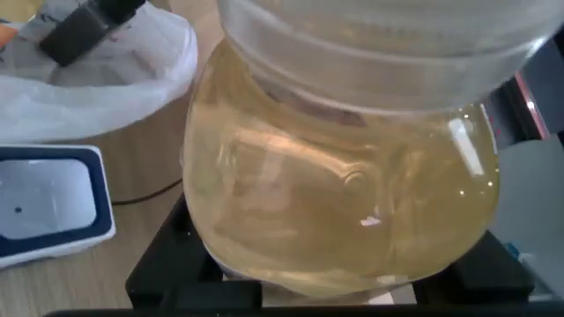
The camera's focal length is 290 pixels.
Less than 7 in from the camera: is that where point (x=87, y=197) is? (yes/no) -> no
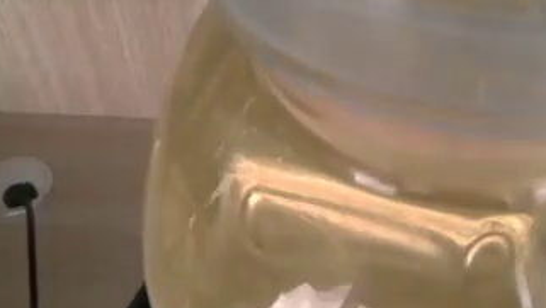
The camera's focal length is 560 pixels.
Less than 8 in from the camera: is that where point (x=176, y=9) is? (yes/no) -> no
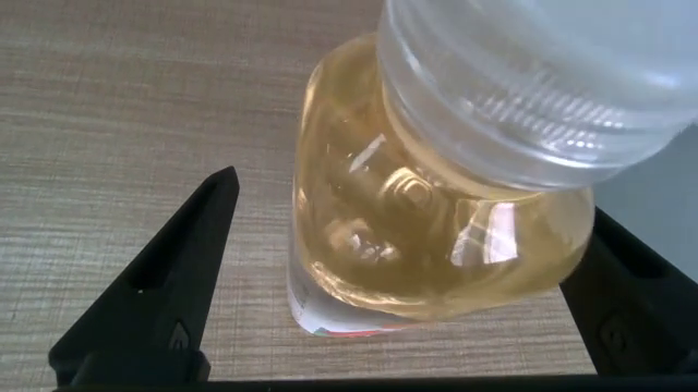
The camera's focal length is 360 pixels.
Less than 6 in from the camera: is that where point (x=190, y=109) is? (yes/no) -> no
